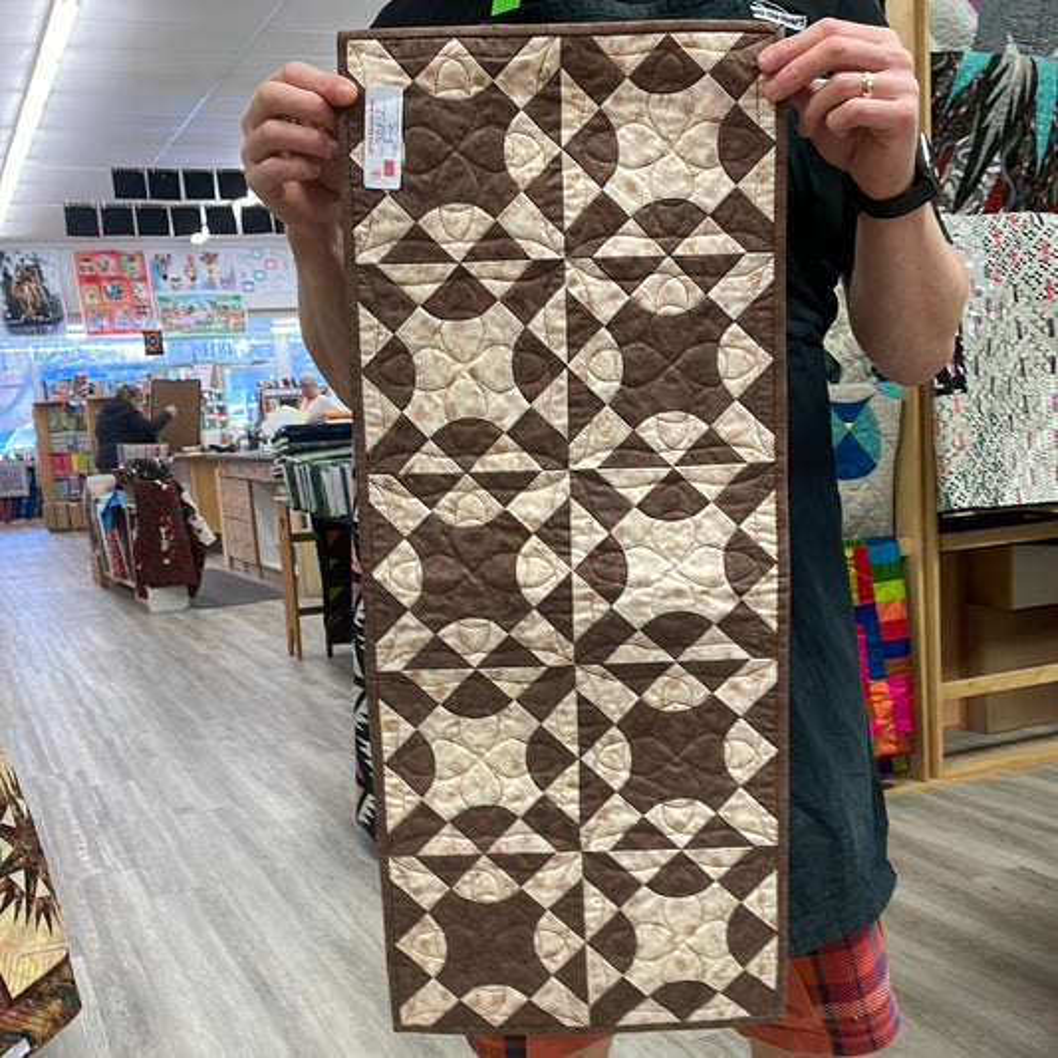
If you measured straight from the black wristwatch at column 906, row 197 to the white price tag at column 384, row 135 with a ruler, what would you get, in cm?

About 40.9 centimeters.

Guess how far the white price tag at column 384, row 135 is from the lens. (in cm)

About 131.0 centimeters.

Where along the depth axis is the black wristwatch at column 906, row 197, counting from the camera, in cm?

About 127.7 centimeters.

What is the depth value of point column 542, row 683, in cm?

About 135.7 centimeters.

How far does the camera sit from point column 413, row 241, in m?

About 1.330 meters.

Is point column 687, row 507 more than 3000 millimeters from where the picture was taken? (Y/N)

N.

